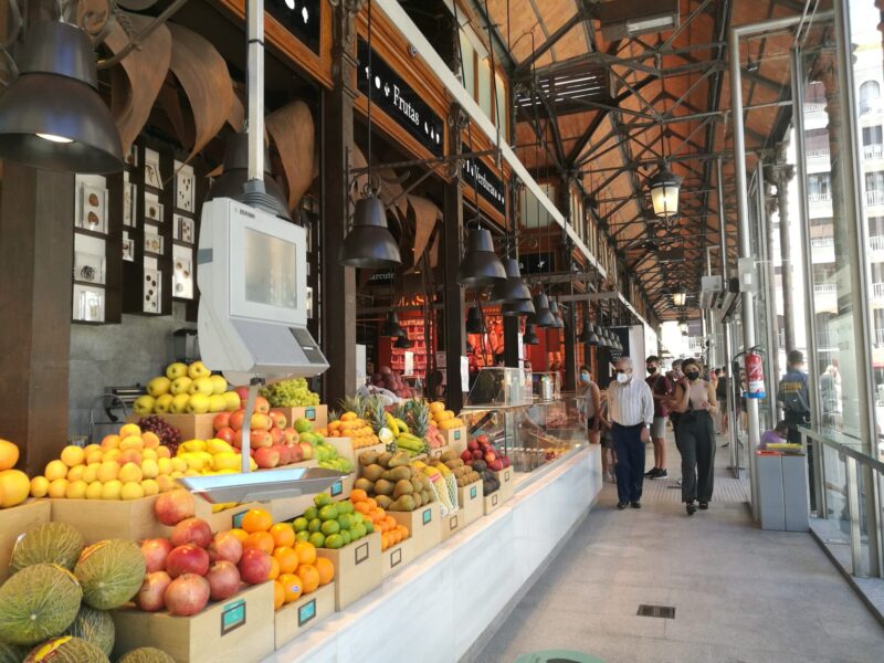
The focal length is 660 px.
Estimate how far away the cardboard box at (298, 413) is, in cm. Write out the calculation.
Endpoints: (271, 407), (327, 407)
Real size ≈ 33.3 cm
Size in pixels = 327 − 271 = 56 px
Depth = focal length × real size / size in pixels = 660 × 33.3 / 56 = 392.5 cm
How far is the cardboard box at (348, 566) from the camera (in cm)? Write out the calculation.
Endpoints: (322, 548), (341, 610)
Real size ≈ 25.9 cm
Size in pixels = √((341 − 322)² + (610 − 548)²) = 65 px
Depth = focal length × real size / size in pixels = 660 × 25.9 / 65 = 263.0 cm
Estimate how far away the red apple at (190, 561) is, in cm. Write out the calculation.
Endpoints: (165, 563), (210, 563)
Real size ≈ 13.6 cm
Size in pixels = 210 − 165 = 45 px
Depth = focal length × real size / size in pixels = 660 × 13.6 / 45 = 199.5 cm
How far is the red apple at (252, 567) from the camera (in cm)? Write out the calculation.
Endpoints: (254, 548), (254, 585)
Real size ≈ 12.1 cm
Size in pixels = 585 − 548 = 37 px
Depth = focal length × real size / size in pixels = 660 × 12.1 / 37 = 215.8 cm
